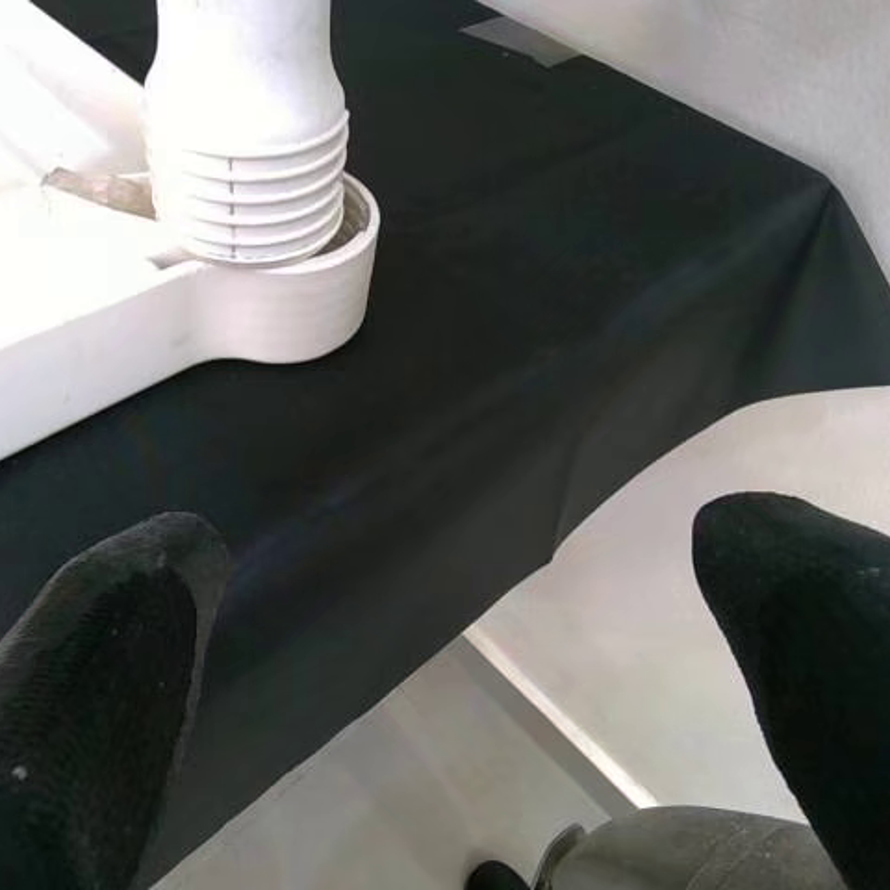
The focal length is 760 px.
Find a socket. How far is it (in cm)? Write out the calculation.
Position in the image: (273, 306)
Endpoints: (196, 349), (377, 242)
Apparent size = sqrt((377 - 196)^2 + (349 - 242)^2) = 210 px
Real size ≈ 6.3 cm
Distance = focal length * real size / apparent size = 760 * 6.3 / 210 = 22.8 cm
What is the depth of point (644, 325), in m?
0.29
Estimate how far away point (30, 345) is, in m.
0.19
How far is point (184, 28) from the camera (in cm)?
17.5
